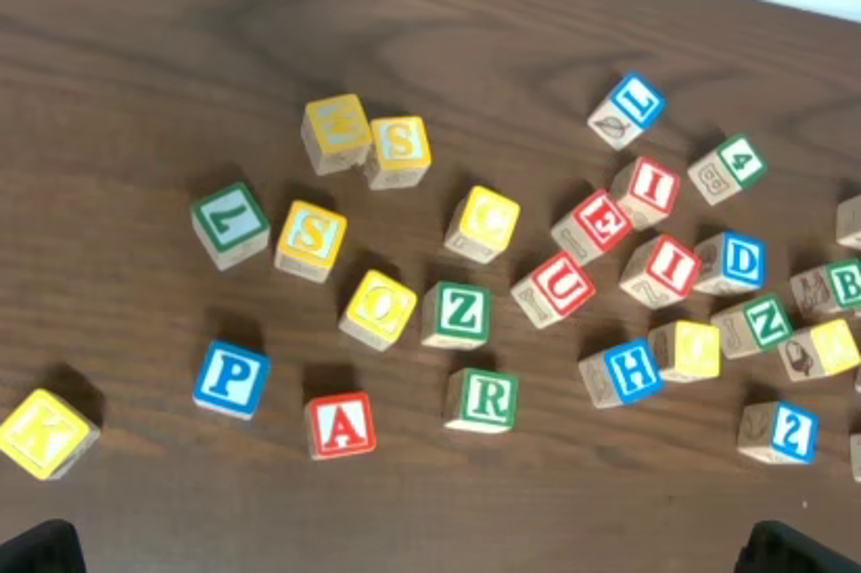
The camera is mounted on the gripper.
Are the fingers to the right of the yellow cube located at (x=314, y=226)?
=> yes
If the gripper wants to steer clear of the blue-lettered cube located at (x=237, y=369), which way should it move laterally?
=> right
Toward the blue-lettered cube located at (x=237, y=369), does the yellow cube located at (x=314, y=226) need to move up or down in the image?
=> down
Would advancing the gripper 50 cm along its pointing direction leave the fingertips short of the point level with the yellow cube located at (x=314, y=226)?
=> no
